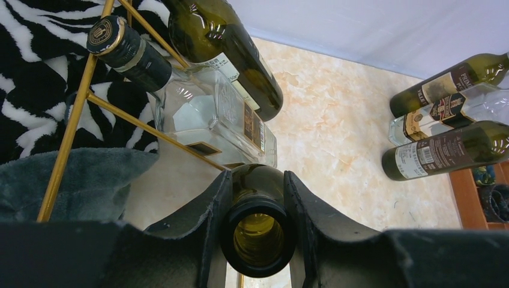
The real width of the black cap at column 115, row 43 is roughly 0.03 m.
Looking at the wine bottle at column 472, row 146 and the black cap at column 115, row 43, the one further back is the wine bottle.
